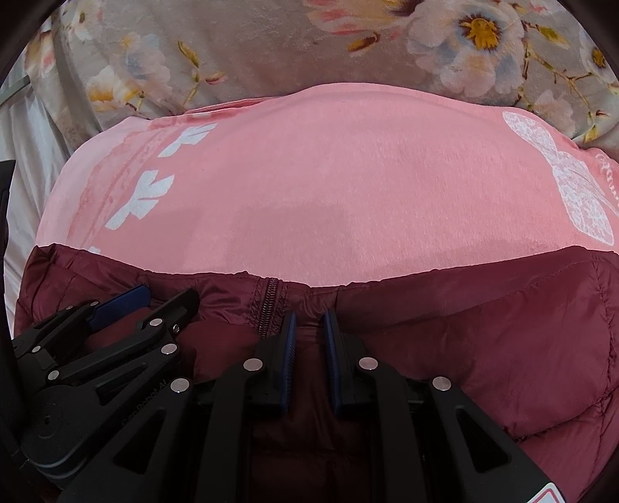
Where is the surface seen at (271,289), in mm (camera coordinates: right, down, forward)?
(-22, 17, 131)

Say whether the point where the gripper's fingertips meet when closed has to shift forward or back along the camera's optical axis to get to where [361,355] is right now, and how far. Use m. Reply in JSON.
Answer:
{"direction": "back", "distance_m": 0.048}

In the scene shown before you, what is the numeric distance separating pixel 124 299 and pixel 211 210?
12.1cm

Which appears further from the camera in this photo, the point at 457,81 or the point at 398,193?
the point at 457,81

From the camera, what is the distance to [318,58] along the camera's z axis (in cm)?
27.0

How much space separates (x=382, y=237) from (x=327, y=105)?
21.8 cm

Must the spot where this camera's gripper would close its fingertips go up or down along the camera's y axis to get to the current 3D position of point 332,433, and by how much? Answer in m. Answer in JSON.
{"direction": "down", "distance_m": 0.026}

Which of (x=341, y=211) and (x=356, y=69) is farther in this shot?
(x=356, y=69)

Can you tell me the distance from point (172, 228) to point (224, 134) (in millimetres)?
174

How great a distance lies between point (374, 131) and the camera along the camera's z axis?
0.22m

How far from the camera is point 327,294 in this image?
0.12 m

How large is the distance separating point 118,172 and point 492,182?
51.3 centimetres

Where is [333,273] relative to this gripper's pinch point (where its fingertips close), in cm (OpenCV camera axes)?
(1.3, -2.8, 2.1)

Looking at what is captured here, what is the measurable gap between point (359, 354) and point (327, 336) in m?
0.02

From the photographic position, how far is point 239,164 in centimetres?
24.8

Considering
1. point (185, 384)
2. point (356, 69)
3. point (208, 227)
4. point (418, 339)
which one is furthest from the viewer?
point (356, 69)

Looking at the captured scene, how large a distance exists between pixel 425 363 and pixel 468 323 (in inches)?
1.12

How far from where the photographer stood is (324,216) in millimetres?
181

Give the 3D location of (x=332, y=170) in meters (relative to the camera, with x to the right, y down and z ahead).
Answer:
(0.020, -0.082, 0.209)

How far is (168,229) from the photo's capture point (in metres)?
0.21

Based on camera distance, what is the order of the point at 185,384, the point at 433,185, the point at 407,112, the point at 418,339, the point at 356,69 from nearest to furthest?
the point at 185,384
the point at 418,339
the point at 433,185
the point at 407,112
the point at 356,69

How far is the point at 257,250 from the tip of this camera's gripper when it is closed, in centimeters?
7.4

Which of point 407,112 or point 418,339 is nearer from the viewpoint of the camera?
point 418,339

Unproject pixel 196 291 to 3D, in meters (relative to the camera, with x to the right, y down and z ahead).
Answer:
(-0.071, 0.020, 0.136)

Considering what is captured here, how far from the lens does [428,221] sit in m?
0.16

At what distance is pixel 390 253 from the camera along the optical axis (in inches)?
5.90

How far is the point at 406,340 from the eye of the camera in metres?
0.10
